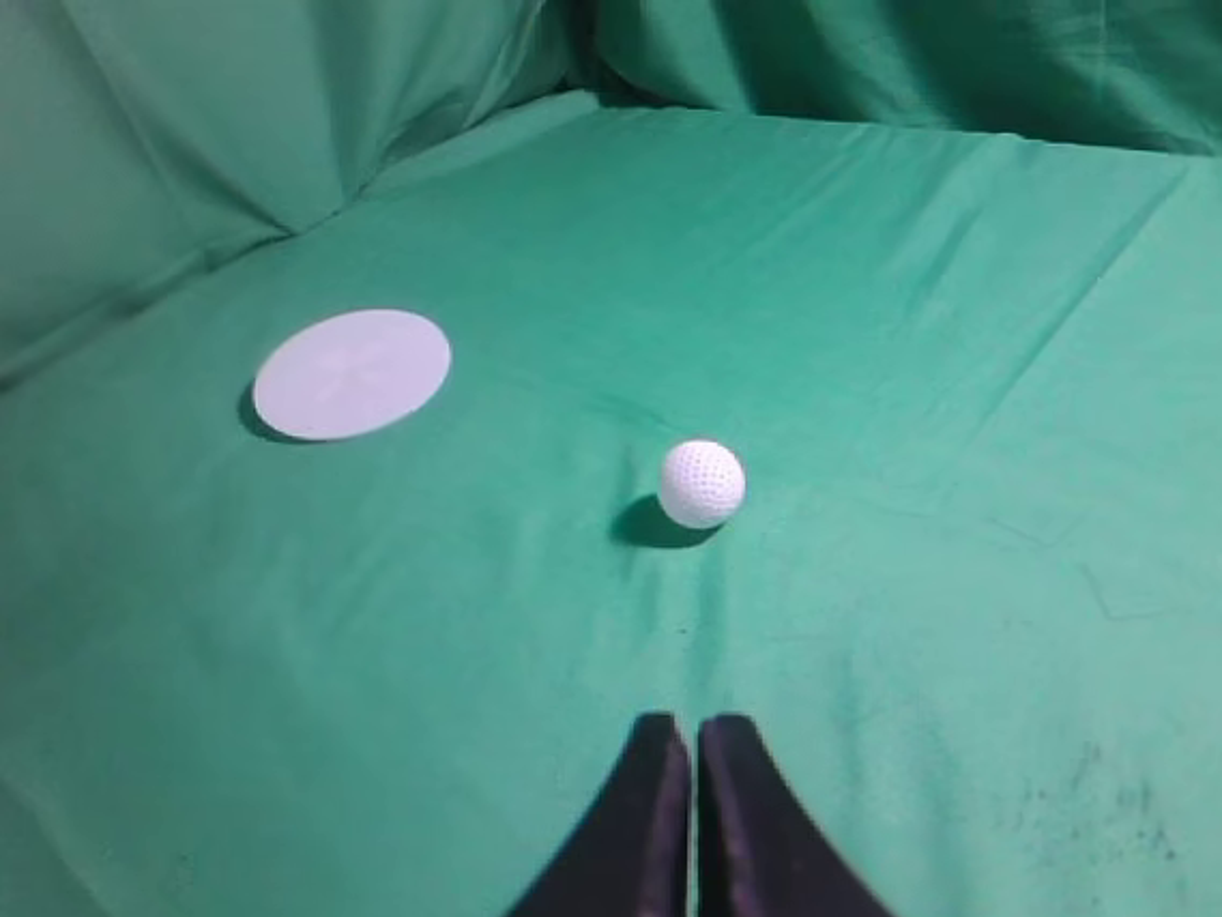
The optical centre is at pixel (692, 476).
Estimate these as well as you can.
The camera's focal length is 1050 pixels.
**What are the camera-frame x, y, z coordinates of the dimpled white golf ball, in cm? The axes are x right, y down, z forward.**
[0.5, 0.0, 46.2]

